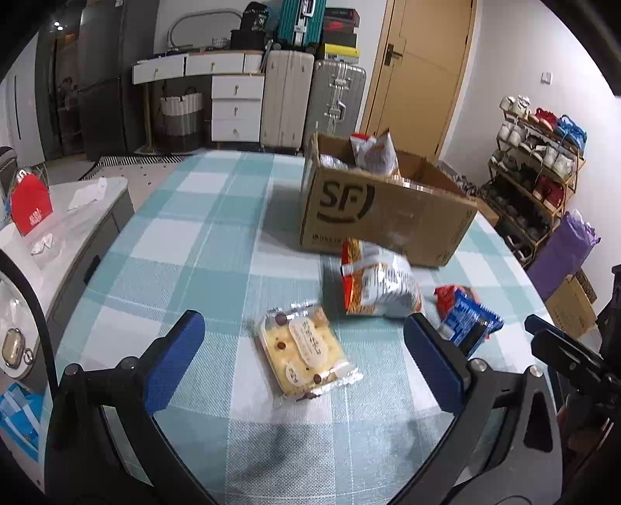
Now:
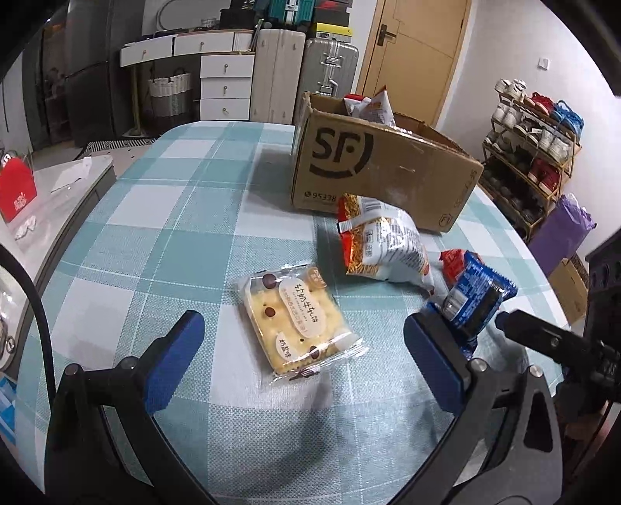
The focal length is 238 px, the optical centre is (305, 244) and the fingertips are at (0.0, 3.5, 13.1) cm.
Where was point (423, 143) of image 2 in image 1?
[420, 191]
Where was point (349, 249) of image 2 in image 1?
[349, 291]
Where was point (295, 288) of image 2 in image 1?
[303, 325]
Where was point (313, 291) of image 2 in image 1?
[318, 328]
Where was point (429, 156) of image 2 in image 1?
[426, 202]
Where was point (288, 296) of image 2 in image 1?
[297, 332]
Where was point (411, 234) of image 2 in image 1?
[405, 277]
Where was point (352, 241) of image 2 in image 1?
[353, 284]
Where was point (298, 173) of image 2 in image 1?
[307, 218]
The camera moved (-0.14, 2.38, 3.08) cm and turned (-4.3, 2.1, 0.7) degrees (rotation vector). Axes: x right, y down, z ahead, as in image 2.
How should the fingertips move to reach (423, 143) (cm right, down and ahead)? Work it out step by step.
Same point in image 1: (420, 191)
Lens distortion: too large to triangulate
Depth by eye ≈ 20.4 cm
Right of the camera ≈ 12.0 cm
Down from the camera ≈ -10.2 cm
Offset = (right, down, depth) - fingertips = (12.0, -10.2, 20.4) - (0.0, 3.5, 13.1) = (12.0, -13.7, 7.3) cm
Would closing now pinch that exact spot? no
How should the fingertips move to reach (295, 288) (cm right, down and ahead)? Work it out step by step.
Same point in image 1: (303, 325)
Lens distortion: too large to triangulate
Depth by eye ≈ 17.7 cm
Right of the camera = (x - centre x) · depth / focal length = (295 - 305) · 17.7 / 238 = -0.7 cm
Down from the camera = (y - centre y) · depth / focal length = (288 - 244) · 17.7 / 238 = 3.3 cm
Offset = (right, down, depth) - fingertips = (-0.7, 3.3, 17.7) - (0.0, 3.5, 13.1) = (-0.7, -0.2, 4.6) cm
Would closing now pinch that exact spot? no
